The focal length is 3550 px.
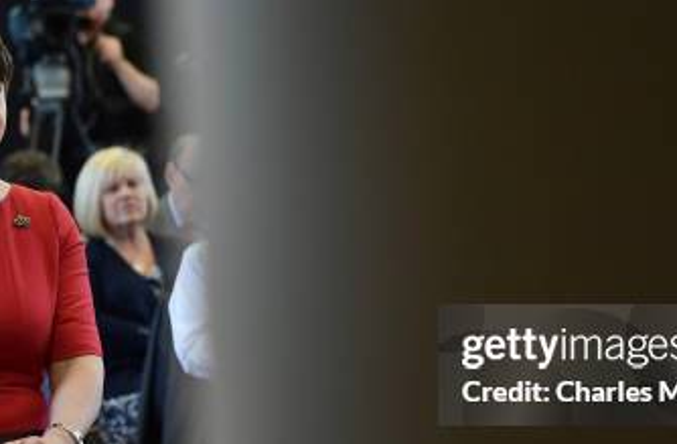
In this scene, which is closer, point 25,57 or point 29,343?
point 29,343

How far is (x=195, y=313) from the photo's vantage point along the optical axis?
22.2ft

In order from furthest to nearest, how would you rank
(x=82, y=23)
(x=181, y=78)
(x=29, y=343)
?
1. (x=82, y=23)
2. (x=29, y=343)
3. (x=181, y=78)

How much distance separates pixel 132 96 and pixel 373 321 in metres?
10.8

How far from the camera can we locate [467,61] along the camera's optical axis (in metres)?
1.70

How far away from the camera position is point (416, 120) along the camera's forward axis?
5.46 feet

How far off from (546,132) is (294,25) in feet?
0.54

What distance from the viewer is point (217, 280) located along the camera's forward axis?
5.32 feet

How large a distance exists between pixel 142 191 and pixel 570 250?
26.3ft

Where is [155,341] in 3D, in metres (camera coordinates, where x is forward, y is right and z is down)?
(8.42, -0.44, 0.28)

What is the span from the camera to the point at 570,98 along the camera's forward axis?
68.5 inches

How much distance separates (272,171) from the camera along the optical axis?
162 cm

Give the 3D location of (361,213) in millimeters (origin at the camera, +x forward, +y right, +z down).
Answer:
(1648, 11, -4)

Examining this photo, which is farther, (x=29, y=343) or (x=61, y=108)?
(x=61, y=108)

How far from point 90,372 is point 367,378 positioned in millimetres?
3885

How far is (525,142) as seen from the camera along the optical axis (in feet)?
5.66

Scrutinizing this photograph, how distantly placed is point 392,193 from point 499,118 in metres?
0.08

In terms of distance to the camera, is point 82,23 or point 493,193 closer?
point 493,193

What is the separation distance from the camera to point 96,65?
494 inches

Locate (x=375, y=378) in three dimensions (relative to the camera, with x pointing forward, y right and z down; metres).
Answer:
(1.72, 0.02, 0.08)

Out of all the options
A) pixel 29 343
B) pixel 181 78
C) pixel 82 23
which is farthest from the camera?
pixel 82 23

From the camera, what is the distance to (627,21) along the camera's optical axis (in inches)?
69.3

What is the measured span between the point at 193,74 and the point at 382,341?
0.56 ft
